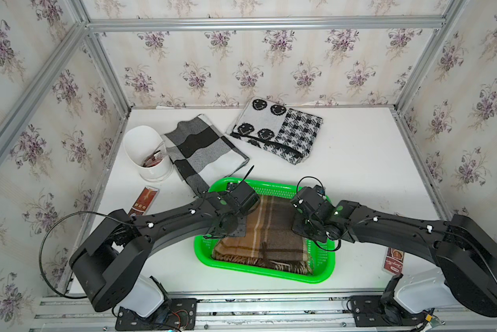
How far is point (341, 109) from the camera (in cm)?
124.6
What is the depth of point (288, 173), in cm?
104.8
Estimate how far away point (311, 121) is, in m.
1.130
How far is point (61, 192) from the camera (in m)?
0.870
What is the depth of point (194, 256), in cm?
76.3
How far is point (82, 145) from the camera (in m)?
0.977
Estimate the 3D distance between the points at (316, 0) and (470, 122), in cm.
62.1
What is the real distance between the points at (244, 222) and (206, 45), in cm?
64.4
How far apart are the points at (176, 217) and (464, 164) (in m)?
0.914
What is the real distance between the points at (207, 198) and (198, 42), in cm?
64.0
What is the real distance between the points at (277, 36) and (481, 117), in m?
0.688
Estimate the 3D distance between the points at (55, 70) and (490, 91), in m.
1.220
